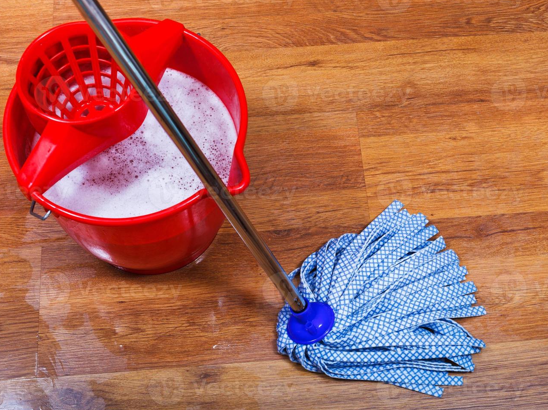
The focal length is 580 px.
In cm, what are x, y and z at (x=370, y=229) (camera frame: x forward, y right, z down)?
(95, 16, 4)

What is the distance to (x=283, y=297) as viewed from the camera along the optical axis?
0.81m

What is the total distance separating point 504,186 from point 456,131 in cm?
13

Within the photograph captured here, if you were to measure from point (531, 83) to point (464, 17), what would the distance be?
18 cm

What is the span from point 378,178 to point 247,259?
27 cm

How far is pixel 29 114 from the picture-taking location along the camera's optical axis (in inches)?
28.0

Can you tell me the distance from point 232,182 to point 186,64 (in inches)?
7.6

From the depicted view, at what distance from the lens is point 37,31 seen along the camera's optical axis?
1105mm

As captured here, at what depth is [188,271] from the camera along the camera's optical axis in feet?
3.09

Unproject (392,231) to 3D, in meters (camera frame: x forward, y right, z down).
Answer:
(0.94, 0.19, 0.04)

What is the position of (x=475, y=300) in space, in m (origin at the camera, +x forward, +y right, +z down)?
(0.91, 0.31, 0.15)

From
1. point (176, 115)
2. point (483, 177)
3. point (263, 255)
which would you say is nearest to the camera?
point (176, 115)

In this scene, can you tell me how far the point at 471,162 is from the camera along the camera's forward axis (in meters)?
1.03

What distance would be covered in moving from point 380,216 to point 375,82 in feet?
0.90

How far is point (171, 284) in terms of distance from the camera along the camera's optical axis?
0.93 meters

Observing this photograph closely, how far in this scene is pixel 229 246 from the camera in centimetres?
96

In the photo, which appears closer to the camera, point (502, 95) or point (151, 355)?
point (151, 355)

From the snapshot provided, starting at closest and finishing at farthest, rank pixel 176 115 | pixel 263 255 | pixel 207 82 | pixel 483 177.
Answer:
pixel 176 115, pixel 263 255, pixel 207 82, pixel 483 177

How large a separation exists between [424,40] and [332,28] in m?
0.18

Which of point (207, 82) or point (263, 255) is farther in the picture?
point (207, 82)

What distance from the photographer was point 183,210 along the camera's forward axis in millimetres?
676

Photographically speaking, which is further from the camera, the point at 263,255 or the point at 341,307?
the point at 341,307

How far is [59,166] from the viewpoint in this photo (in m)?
0.69
